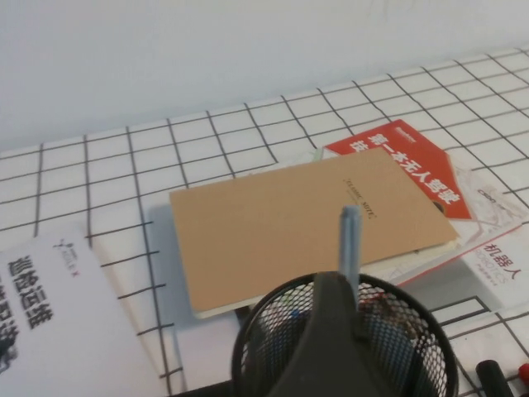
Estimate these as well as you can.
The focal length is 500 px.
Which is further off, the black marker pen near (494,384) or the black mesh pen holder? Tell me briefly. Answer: I'd go with the black marker pen.
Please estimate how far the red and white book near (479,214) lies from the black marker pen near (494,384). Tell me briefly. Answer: They're about 6.0 in apart.
